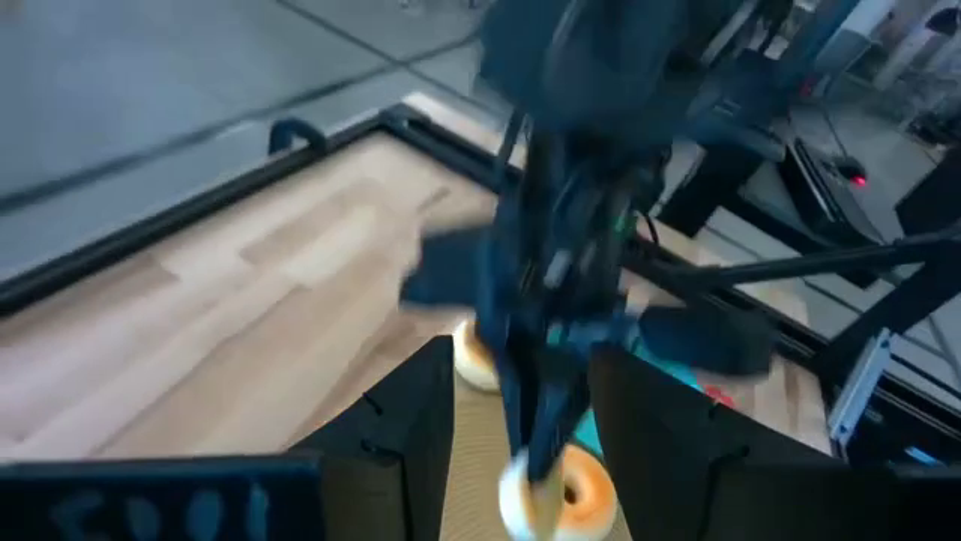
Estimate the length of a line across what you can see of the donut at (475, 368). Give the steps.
True size ≈ 6.7 cm
Edges: (456, 329), (487, 391)
Size in pixels = √((487 − 456)² + (391 − 329)²) = 69 px
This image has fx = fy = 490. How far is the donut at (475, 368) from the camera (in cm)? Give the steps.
Depth = focal length × true size ÷ size in pixels = 490 × 6.7 ÷ 69 = 47.6 cm
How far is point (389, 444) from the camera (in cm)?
6.1
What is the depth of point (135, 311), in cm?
40.6
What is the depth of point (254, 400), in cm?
38.5
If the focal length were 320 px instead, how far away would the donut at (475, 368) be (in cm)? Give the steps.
Depth = focal length × true size ÷ size in pixels = 320 × 6.7 ÷ 69 = 31.1 cm
